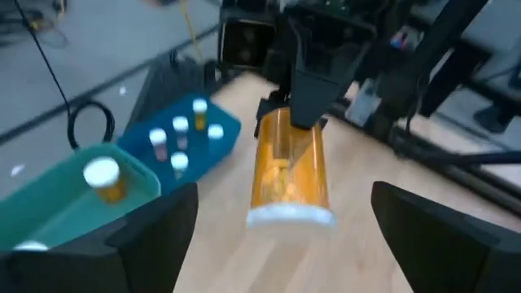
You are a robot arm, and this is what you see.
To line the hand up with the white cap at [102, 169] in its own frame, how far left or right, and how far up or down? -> It's 24.3 centimetres left and 10.2 centimetres down in the gripper's frame.
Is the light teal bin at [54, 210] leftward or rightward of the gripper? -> I'm going with left.
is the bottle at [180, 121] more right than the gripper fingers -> No.
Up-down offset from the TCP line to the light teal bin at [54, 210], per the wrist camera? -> 15.9 centimetres down in the tool frame.
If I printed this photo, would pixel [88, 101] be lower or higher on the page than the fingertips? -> Pixel [88, 101] is higher in the photo.
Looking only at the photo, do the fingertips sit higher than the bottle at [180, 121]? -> No.
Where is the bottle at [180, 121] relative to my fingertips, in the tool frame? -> The fingertips will meet the bottle at [180, 121] after a gripper-frame move of 15.7 centimetres left, 5.8 centimetres down and 35.7 centimetres forward.
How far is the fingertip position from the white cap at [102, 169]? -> Distance is 36.2 centimetres.
